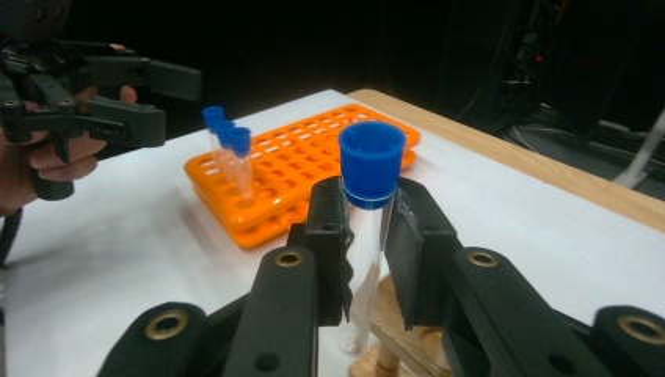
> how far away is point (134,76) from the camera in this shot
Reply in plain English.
From where the picture was taken, point (134,76) is about 0.265 meters away.
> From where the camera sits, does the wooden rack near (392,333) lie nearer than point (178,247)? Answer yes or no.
yes
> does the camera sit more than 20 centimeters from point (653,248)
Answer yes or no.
yes
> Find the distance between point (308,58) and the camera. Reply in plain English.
Seen from the camera, point (308,58) lies at a depth of 1.406 meters.
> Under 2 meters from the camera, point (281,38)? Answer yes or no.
yes
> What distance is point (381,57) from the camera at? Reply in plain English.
The range from the camera to point (381,57) is 1.605 meters.
